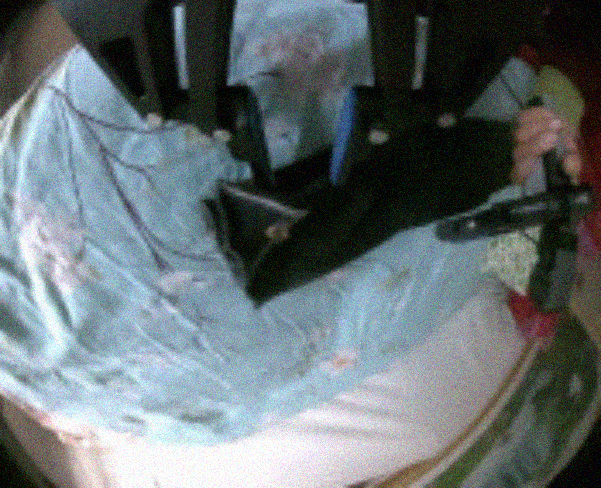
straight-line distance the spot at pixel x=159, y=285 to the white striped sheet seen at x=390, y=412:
24.9 in
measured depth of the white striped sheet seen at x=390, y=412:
18.2 in
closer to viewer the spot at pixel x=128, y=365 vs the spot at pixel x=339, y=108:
The spot at pixel x=339, y=108
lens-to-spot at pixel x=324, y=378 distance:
17.5 in
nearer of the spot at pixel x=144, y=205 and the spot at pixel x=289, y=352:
The spot at pixel x=144, y=205
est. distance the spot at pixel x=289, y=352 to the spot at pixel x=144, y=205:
11.2 in
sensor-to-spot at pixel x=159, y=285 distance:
6.1 in
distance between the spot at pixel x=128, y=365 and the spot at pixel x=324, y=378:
15.5 in
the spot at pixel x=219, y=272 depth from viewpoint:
7.2 in
